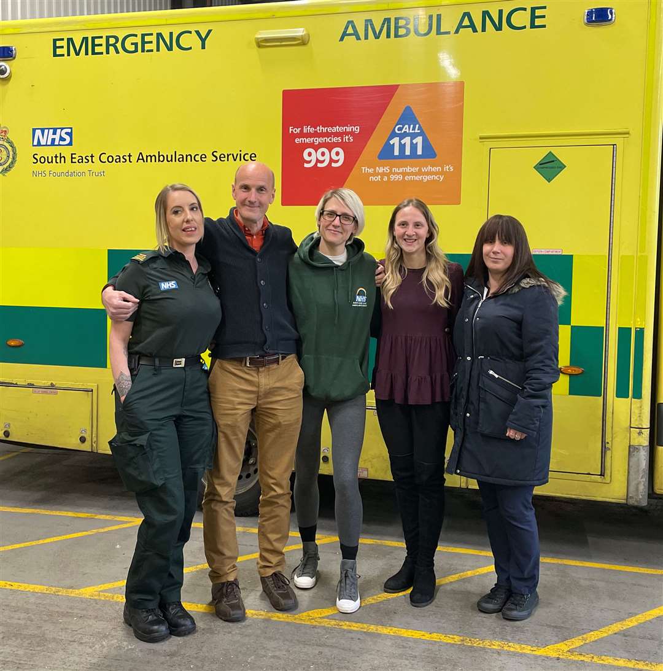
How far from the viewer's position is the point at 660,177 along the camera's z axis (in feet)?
12.8

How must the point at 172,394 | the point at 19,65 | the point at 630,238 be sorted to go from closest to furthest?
the point at 172,394
the point at 630,238
the point at 19,65

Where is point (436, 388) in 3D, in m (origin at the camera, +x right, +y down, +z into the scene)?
(0.50, 0.25, 3.33)

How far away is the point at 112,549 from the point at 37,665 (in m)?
1.24

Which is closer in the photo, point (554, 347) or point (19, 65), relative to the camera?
point (554, 347)

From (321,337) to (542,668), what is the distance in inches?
68.5

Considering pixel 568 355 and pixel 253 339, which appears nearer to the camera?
pixel 253 339

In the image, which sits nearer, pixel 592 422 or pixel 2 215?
pixel 592 422

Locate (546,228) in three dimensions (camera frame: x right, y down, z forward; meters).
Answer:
(1.20, -0.60, 3.92)

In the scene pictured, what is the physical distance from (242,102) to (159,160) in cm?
64

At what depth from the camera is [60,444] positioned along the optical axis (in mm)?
4703

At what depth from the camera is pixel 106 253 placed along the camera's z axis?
456cm

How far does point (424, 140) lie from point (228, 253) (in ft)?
4.88

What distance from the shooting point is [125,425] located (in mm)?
2984

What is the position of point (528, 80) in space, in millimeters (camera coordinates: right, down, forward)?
(1097, -1416, 3896)

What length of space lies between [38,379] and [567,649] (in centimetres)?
359

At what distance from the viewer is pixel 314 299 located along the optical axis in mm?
3316

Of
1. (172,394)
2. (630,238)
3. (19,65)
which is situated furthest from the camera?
(19,65)

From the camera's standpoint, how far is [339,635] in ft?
10.6

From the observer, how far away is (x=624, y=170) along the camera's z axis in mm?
3789

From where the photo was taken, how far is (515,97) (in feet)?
12.9

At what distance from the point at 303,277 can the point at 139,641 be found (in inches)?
71.7

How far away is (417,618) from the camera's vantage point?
11.1 feet
